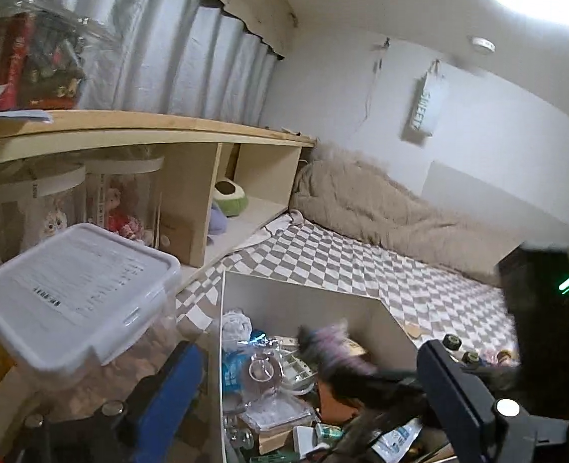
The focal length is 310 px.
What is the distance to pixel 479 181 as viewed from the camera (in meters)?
1.31

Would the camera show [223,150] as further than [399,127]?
No

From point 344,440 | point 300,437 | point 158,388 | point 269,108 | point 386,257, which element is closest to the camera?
point 158,388

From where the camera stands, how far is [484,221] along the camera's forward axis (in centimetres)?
134.5

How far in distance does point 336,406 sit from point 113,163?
0.45 metres

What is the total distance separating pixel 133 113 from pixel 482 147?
153.6 cm

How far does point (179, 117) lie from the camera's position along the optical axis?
14.83 inches

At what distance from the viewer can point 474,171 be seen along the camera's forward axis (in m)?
1.31

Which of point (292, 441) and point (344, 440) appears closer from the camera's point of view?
point (344, 440)

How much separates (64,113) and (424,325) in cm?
81.2

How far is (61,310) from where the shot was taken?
0.494 ft

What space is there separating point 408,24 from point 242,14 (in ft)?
2.33

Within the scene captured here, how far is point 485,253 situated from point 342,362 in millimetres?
1249

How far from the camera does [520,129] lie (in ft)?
3.89

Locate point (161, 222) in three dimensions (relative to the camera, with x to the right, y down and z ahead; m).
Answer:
(-0.243, -0.020, 0.578)

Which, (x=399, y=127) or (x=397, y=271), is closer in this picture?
(x=397, y=271)

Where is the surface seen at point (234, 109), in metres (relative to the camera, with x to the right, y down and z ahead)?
(-0.209, -0.498, 1.186)

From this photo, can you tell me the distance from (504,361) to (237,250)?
2.315ft

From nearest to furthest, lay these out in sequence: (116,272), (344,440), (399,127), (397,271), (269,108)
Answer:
(344,440) < (116,272) < (397,271) < (399,127) < (269,108)

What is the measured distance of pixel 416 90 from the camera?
129.8cm

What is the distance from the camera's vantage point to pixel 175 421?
0.282ft

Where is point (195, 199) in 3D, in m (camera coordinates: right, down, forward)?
(-0.165, -0.060, 0.556)

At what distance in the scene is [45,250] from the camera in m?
0.20
